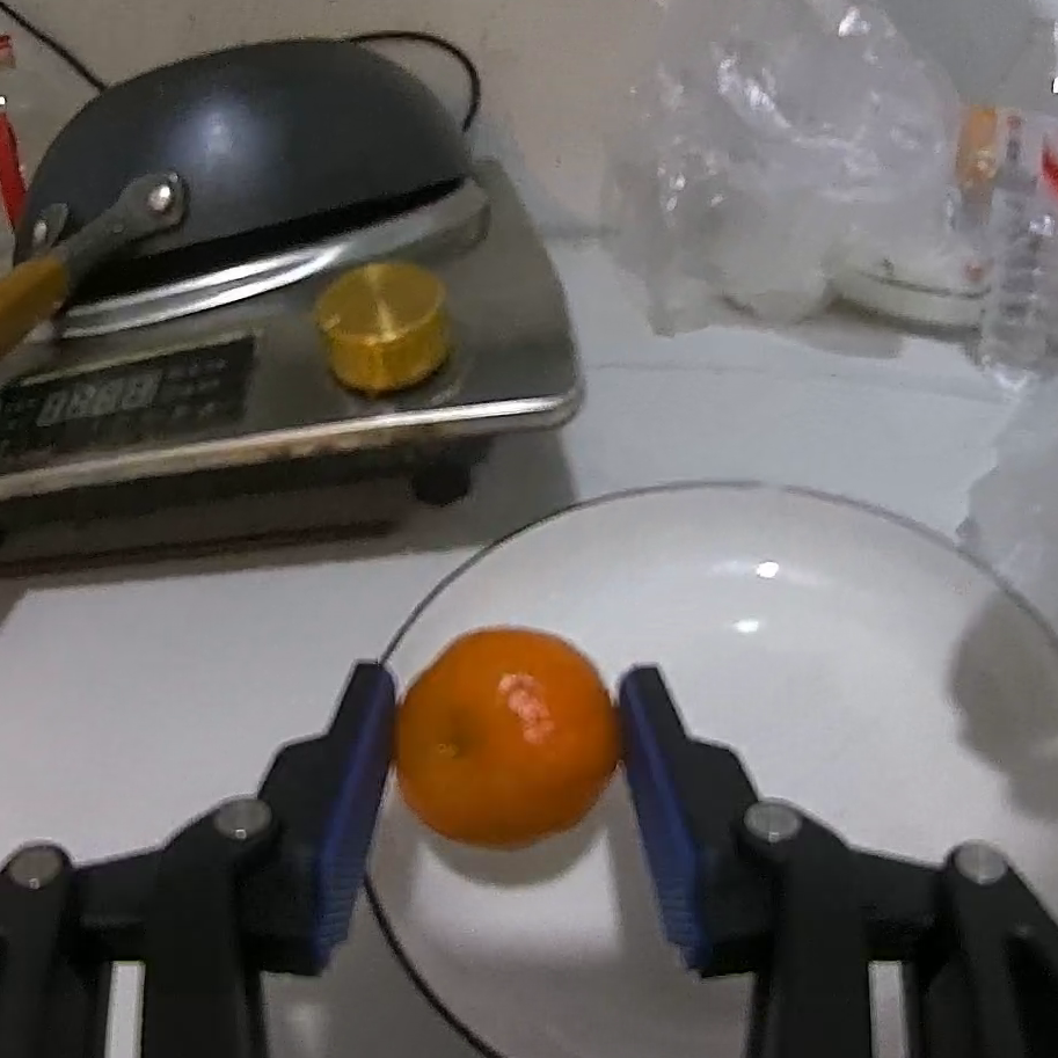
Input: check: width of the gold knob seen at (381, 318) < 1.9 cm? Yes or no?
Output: No
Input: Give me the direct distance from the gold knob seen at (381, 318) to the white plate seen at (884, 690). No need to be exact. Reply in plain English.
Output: roughly 17 cm
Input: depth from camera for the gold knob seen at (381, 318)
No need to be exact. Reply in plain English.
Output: That's 19 cm.
